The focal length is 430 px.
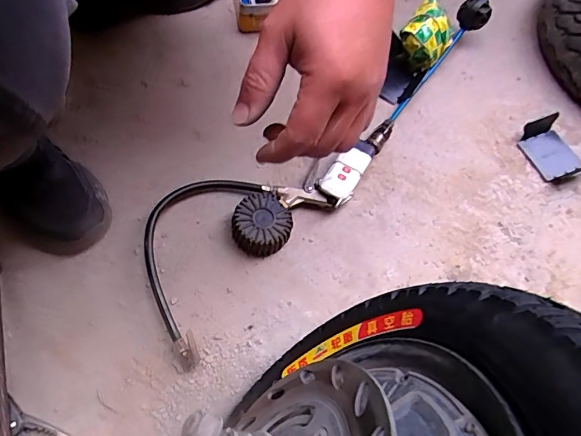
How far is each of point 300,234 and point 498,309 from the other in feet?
0.940

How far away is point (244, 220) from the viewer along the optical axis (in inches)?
19.78

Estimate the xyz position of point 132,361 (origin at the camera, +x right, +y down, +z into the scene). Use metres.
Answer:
(-0.175, 0.159, 0.449)

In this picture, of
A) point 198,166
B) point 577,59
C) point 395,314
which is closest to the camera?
point 395,314

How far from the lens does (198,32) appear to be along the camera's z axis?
657 millimetres

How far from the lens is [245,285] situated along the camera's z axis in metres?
0.507

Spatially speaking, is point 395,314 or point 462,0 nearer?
point 395,314

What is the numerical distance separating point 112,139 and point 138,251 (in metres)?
0.170

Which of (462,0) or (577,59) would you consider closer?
(577,59)

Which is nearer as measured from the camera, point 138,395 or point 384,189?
point 138,395

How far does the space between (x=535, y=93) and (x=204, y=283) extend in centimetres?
55.1

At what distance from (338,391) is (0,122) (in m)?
0.239

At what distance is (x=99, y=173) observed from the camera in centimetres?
53.4

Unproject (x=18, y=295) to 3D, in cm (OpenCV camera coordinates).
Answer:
(-31.3, 8.9, 45.3)

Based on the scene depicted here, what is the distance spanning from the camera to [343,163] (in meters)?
0.544

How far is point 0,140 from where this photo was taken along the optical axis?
18.4 cm

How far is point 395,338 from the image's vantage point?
336 millimetres

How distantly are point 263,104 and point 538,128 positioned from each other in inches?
20.07

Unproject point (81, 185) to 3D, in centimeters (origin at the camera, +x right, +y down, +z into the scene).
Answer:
(-24.5, -3.8, 47.2)

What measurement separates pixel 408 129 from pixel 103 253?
1.475 ft

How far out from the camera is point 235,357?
1.546ft

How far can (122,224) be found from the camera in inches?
20.23

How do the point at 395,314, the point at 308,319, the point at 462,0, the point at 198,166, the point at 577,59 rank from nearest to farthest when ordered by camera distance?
1. the point at 395,314
2. the point at 308,319
3. the point at 198,166
4. the point at 577,59
5. the point at 462,0
